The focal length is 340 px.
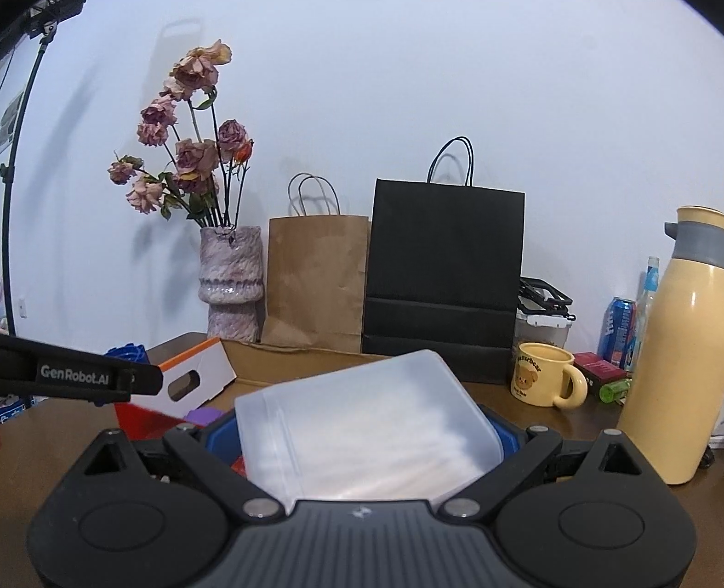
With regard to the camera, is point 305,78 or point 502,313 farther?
point 305,78

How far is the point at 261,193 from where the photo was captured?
0.686m

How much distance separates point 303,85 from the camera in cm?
63.3

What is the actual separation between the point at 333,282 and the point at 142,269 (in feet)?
1.834

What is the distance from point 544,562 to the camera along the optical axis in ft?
0.111

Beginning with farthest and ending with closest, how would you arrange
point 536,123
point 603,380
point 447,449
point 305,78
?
point 305,78 > point 536,123 > point 603,380 > point 447,449

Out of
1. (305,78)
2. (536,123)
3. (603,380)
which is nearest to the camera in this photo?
(603,380)

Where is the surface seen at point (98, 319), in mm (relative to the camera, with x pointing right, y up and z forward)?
(-827, -57, 837)

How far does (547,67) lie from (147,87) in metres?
1.011

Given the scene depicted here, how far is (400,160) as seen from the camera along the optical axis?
2.056 feet

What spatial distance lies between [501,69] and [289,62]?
1.488 feet

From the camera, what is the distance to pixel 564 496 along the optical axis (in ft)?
0.161

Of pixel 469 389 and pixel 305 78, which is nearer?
pixel 469 389

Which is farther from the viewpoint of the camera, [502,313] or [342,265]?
[342,265]

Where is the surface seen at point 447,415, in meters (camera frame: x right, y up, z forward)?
(0.027, -0.038, 0.102)

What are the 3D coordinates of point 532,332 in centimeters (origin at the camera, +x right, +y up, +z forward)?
(28.9, -6.0, 52.6)

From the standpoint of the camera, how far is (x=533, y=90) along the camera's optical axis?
0.550 m

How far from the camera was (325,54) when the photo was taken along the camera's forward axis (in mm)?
612

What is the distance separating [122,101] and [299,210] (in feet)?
2.391

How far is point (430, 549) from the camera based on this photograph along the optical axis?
0.135 ft

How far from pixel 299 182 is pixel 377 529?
2.266ft

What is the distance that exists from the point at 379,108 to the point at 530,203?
35.1 centimetres

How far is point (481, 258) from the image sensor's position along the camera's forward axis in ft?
1.711
